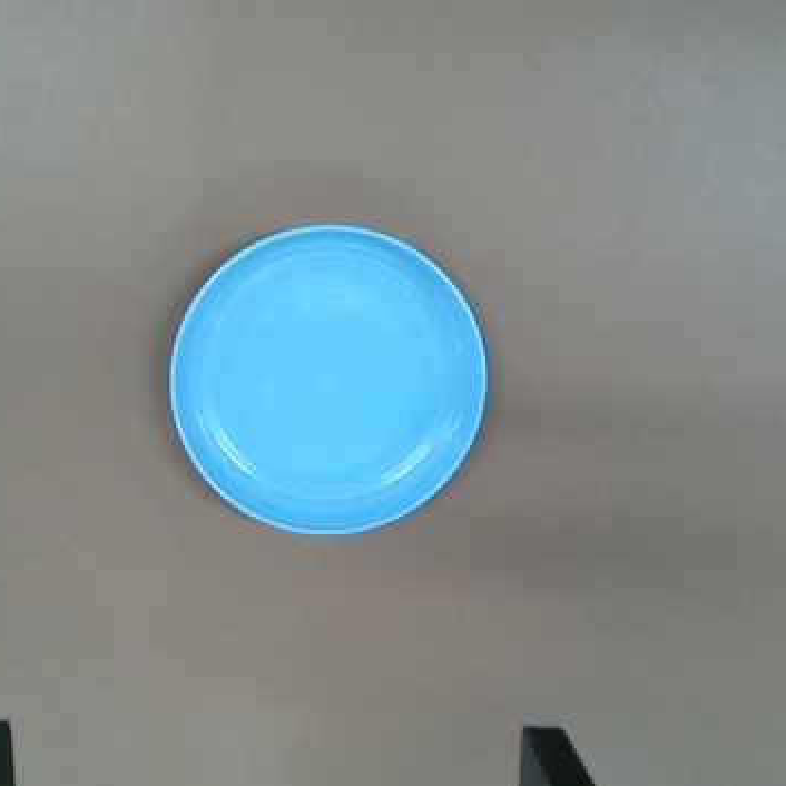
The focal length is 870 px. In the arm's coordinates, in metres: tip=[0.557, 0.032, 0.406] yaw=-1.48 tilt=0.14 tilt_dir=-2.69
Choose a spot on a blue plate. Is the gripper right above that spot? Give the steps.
Blue plate: at (330, 350)
Spot straight below the gripper: (277, 372)
Error right in the image ≈ 0.034 m
Error up in the image ≈ 0.014 m
Image right, in the arm's axes = (cos(yaw), sin(yaw)) = (cos(-1.48), sin(-1.48)) = (0.091, -0.996)
Image up, in the arm's axes = (-sin(yaw), cos(yaw)) = (0.996, 0.091)
Move = error right · image right + error up · image up = 0.034 · (0.091, -0.996) + 0.014 · (0.996, 0.091) = (0.017, -0.033) m
Goal = tip + move = (0.557, 0.032) + (0.017, -0.033) = (0.574, -0.001) m
Distance to move = √(0.017² + (-0.033)²) = 0.037 m
Lined up (within 0.02 m)? 0.037 ≥ 0.02, so no
